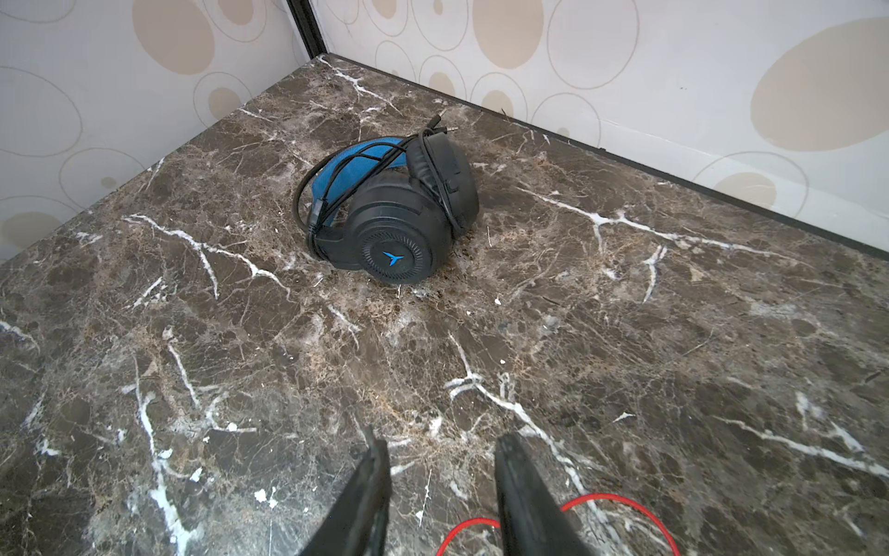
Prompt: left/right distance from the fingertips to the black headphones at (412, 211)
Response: 2.3 centimetres left

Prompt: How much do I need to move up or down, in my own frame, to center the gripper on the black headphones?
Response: 1.4 centimetres up

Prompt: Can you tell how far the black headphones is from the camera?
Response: ~26.1 centimetres

